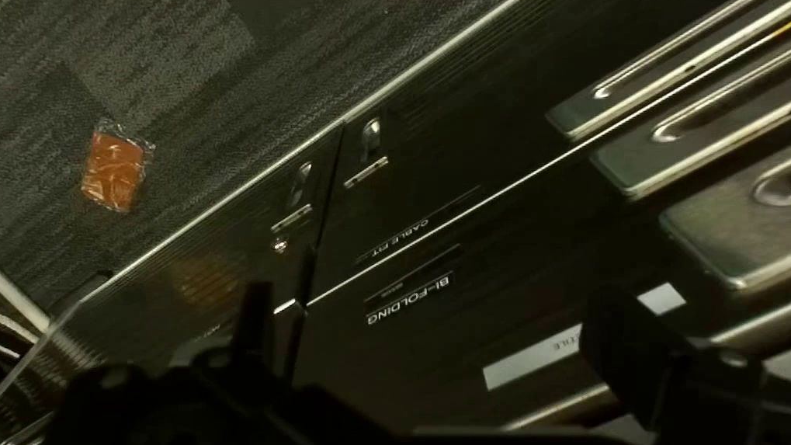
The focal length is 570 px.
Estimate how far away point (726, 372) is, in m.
0.113
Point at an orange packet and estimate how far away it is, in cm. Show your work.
Position in the image: (115, 169)
Edge pixels: (86, 156), (145, 175)
Size in pixels = √((145 - 86)² + (175 - 156)²) = 62 px
Physical size ≈ 12.1 cm
Distance from the camera = focal length · physical size / size in pixels = 570 · 12.1 / 62 = 111.2 cm
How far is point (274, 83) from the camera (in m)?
1.025
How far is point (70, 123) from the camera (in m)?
1.095
